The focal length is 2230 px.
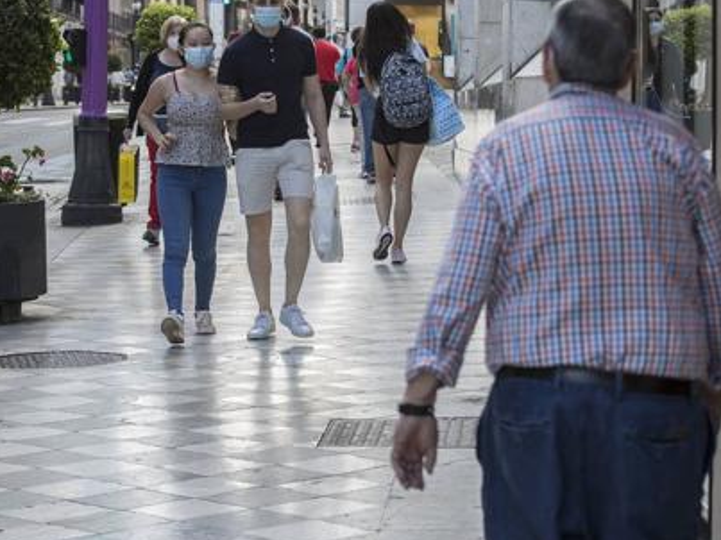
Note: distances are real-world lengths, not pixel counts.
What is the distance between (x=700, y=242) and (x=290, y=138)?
23.8 ft

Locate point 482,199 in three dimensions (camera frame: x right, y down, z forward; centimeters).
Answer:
(22, -13, 399)

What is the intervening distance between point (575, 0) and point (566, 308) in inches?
22.6

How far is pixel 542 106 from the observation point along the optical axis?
407 centimetres

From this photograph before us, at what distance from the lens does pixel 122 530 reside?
22.8 ft

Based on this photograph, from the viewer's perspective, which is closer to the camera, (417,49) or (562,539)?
(562,539)

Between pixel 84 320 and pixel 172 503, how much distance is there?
531cm

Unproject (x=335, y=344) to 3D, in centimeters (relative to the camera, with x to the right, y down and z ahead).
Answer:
(-13, 38, 1141)

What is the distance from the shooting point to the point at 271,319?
11.6 meters

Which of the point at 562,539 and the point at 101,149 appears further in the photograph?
the point at 101,149

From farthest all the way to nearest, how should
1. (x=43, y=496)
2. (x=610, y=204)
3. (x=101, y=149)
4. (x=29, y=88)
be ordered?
(x=101, y=149)
(x=29, y=88)
(x=43, y=496)
(x=610, y=204)

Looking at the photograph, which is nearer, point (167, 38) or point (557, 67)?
point (557, 67)

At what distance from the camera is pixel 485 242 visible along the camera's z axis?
13.1 feet

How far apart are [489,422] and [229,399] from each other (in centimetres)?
557

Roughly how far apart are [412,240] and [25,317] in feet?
17.3

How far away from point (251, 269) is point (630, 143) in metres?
7.61

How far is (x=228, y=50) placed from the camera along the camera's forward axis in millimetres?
11379

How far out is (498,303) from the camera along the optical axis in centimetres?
404

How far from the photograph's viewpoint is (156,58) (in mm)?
15881

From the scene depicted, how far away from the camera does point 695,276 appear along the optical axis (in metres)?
4.00

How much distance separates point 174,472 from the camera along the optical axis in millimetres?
7932

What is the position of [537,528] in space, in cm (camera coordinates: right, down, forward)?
(31, 46, 396)

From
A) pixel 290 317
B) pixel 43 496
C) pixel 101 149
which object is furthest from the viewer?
pixel 101 149
